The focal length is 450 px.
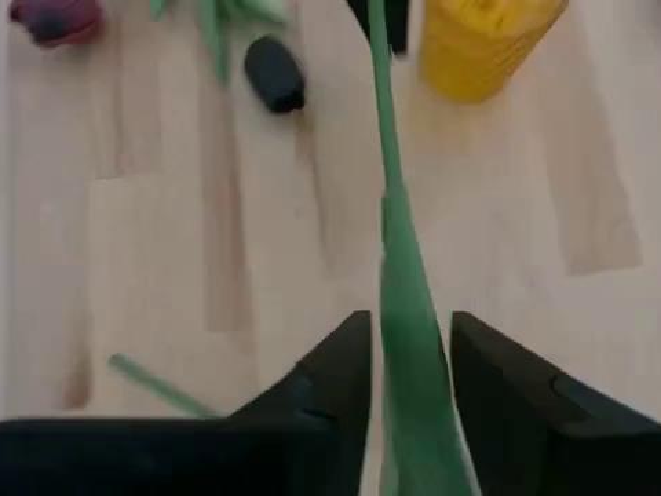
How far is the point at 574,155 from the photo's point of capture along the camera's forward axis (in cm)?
26.7

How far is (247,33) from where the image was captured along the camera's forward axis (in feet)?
0.973

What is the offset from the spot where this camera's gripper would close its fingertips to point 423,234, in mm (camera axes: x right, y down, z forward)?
(35, -27, 157)

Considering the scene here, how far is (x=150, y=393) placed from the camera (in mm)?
258

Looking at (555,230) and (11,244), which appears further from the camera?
(11,244)

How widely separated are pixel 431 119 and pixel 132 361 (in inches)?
9.00

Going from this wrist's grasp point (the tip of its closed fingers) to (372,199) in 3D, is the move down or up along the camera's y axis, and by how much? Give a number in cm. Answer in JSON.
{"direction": "up", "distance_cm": 4.9}

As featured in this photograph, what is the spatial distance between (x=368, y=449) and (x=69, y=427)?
23.3cm

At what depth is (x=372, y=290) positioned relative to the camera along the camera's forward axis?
26.0 centimetres

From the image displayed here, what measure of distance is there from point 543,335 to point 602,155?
0.121 metres

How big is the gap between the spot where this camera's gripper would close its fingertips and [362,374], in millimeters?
35

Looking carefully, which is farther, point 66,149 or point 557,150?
point 66,149

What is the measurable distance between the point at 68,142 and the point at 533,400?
31.0 centimetres

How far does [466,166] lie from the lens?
0.271 m

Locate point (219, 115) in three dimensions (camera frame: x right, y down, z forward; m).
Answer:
(-0.069, -0.083, 0.287)

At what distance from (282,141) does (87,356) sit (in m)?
0.168

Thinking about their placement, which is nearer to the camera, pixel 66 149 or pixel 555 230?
pixel 555 230

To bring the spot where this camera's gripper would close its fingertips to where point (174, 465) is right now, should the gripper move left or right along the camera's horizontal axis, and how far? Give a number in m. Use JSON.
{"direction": "left", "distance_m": 0.034}

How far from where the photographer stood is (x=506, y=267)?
25.7 cm

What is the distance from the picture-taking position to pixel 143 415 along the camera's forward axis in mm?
265

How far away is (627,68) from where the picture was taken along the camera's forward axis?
0.275 m

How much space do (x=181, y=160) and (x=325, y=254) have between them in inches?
4.21

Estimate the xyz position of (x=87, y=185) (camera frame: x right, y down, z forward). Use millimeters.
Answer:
(-146, -38, 284)

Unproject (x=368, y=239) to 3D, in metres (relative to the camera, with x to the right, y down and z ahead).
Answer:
(0.023, -0.005, 0.266)

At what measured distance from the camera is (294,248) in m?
0.268
